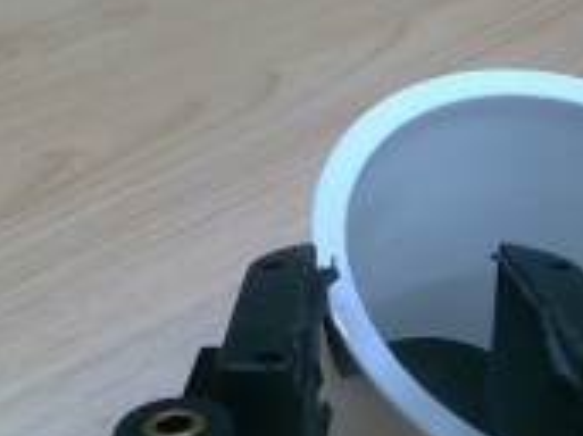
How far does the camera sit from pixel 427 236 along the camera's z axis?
164 mm

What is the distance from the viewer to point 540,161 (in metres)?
0.148

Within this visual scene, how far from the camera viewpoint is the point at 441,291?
0.180 meters

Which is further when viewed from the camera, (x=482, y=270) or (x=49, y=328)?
(x=49, y=328)

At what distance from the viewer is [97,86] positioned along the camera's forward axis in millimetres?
269

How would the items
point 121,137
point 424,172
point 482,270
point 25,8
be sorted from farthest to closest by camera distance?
point 25,8 > point 121,137 > point 482,270 > point 424,172

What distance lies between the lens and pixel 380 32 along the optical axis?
30.6 centimetres

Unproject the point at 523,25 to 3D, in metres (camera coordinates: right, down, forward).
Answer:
(0.100, -0.083, 0.319)

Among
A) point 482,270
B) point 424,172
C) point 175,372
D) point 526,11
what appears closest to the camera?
point 424,172

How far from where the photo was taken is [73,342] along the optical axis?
0.203m

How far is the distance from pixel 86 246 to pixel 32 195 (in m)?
0.027

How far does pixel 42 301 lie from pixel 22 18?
13.1cm

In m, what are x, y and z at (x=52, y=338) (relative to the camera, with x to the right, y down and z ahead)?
(-0.064, 0.033, 0.203)

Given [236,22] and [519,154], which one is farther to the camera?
[236,22]

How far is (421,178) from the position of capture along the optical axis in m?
0.146

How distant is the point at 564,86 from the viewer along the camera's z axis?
0.442 ft

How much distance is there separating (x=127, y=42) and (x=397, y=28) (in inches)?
4.24

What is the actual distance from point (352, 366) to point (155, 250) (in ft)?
0.472

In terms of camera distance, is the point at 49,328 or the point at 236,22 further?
the point at 236,22

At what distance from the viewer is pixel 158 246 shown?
22.6 centimetres

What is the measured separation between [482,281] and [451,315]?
14mm

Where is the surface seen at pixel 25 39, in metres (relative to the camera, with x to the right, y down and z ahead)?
(-0.097, -0.065, 0.283)

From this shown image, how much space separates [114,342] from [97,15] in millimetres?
147
